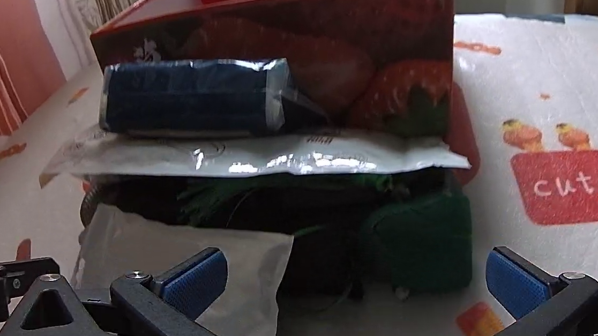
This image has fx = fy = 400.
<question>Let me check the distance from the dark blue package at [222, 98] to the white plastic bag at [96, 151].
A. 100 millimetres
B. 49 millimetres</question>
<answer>A</answer>
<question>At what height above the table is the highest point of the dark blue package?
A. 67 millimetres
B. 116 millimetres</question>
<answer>B</answer>
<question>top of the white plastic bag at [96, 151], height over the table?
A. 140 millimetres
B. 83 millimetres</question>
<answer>B</answer>
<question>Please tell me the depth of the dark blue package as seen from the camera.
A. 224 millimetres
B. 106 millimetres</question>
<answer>A</answer>
